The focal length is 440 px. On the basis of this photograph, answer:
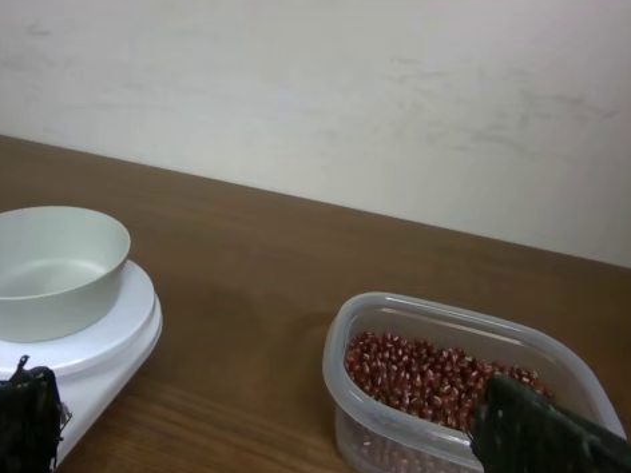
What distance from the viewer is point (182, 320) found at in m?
0.367

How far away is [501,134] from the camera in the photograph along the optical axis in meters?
0.562

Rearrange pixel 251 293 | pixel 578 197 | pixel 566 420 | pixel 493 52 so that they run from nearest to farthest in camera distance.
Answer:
pixel 566 420
pixel 251 293
pixel 493 52
pixel 578 197

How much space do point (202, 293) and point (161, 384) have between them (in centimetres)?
11.4

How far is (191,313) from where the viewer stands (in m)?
0.378

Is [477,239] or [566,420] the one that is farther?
[477,239]

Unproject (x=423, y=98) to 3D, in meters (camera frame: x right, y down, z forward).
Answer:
(0.134, -0.174, 0.558)

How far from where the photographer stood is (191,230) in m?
0.506

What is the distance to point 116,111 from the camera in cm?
63.3

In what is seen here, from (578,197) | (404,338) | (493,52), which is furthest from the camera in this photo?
(578,197)

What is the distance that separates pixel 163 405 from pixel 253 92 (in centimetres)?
43.5

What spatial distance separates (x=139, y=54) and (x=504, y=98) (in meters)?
0.488

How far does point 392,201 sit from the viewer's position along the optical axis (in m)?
0.622

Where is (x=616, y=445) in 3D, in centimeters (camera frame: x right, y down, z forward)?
(4.4, 3.1, 6.8)

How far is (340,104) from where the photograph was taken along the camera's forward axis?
578 mm

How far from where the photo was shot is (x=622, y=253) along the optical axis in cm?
60.0

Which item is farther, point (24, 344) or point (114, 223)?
point (114, 223)

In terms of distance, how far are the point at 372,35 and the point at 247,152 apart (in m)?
0.228

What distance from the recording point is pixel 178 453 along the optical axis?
10.29 inches

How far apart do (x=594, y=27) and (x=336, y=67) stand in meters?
0.283

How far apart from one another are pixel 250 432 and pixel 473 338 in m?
0.168

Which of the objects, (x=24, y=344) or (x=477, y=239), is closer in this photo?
(x=24, y=344)

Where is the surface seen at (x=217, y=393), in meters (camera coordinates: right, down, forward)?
(-0.071, 0.113, 0.307)
